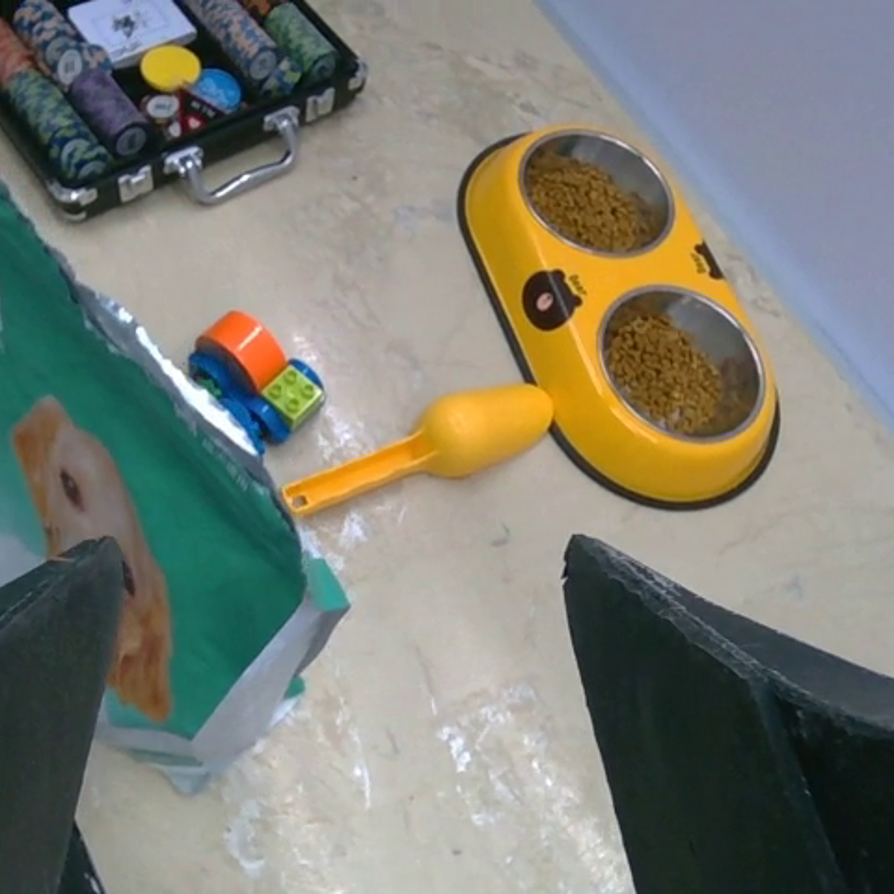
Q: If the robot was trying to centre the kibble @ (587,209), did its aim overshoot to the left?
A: yes
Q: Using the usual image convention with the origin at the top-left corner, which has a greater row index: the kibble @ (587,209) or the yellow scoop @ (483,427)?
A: the yellow scoop
